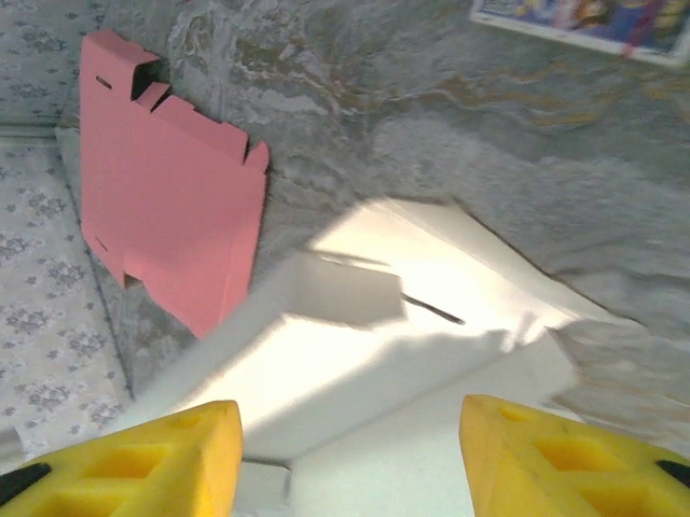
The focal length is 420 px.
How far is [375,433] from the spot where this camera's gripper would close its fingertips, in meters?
0.169

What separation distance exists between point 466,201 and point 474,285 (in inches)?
3.15

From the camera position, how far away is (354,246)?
0.440 ft

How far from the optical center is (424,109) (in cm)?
23.7

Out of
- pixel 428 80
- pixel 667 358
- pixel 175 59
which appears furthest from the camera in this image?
pixel 175 59

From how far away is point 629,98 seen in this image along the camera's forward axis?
175mm

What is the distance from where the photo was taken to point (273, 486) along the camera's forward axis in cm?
28.3

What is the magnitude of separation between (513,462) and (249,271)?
0.330m

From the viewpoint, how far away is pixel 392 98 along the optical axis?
0.249 m

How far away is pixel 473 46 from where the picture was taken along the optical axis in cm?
21.3

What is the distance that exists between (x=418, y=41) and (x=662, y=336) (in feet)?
0.622

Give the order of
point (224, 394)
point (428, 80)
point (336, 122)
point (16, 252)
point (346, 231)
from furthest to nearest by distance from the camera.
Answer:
1. point (16, 252)
2. point (336, 122)
3. point (428, 80)
4. point (224, 394)
5. point (346, 231)

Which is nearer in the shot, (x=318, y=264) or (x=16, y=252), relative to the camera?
(x=318, y=264)

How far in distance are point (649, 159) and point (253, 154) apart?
0.856ft

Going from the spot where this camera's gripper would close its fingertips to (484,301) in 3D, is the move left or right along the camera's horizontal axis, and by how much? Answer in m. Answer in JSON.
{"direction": "right", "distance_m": 0.056}

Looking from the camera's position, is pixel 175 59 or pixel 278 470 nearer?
pixel 278 470

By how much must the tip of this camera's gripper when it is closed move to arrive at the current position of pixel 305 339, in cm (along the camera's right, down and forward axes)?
(-1.4, -1.0, 4.2)

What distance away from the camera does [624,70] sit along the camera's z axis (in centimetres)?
17.4

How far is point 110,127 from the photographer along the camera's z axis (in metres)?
0.442

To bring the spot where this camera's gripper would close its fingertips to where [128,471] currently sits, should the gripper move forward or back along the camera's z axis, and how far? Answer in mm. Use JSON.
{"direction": "back", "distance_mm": 20}

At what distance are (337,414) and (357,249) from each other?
131 mm

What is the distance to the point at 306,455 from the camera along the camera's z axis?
28.4cm

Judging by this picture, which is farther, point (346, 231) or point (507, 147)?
point (507, 147)

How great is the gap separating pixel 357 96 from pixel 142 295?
420 millimetres

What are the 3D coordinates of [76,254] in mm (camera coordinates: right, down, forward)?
(-441, -7, 681)

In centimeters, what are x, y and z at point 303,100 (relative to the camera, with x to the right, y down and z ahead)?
(-3.0, -11.2, 29.7)

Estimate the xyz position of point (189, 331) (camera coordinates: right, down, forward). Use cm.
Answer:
(-18.0, 8.2, 47.9)
